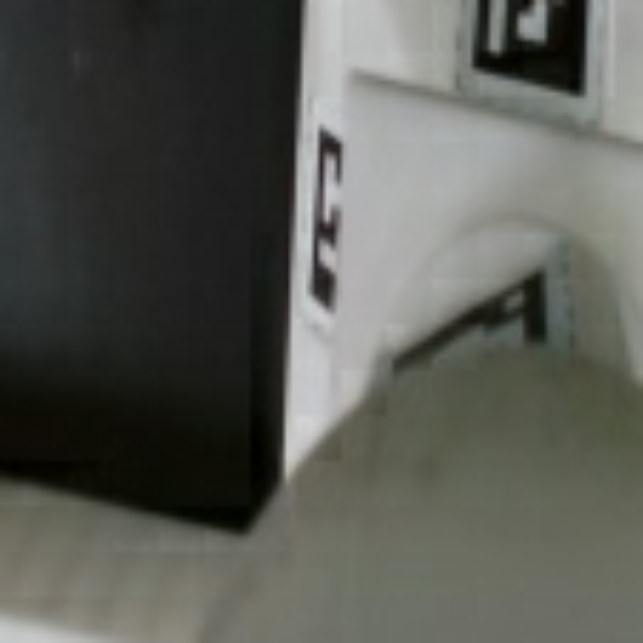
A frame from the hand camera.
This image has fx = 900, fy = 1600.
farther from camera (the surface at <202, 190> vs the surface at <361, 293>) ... The surface at <202, 190>
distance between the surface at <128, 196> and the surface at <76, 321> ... 0.021 m
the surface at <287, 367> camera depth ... 0.201 m
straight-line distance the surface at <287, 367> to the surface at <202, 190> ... 0.028 m
